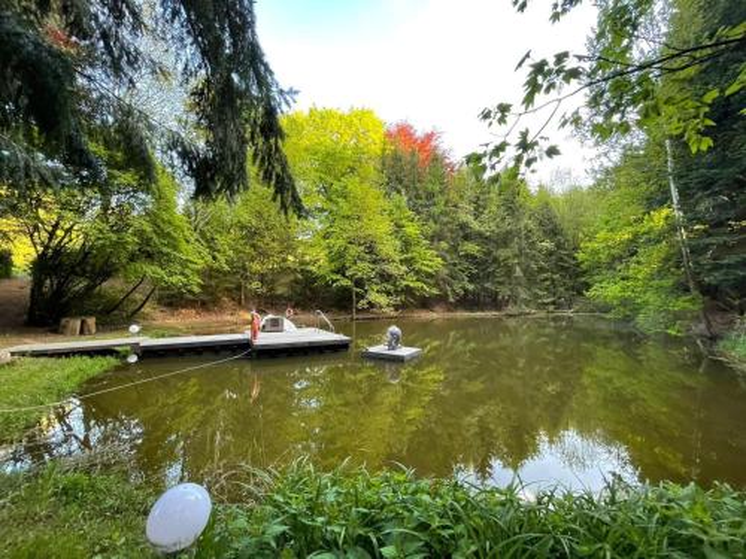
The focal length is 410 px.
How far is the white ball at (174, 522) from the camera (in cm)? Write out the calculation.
Edge pixels: (179, 483), (179, 550)
Actual size ≈ 27.2 cm
Apparent size = 550 − 483 = 67 px
Depth = focal length × actual size / apparent size = 410 × 27.2 / 67 = 166.4 cm
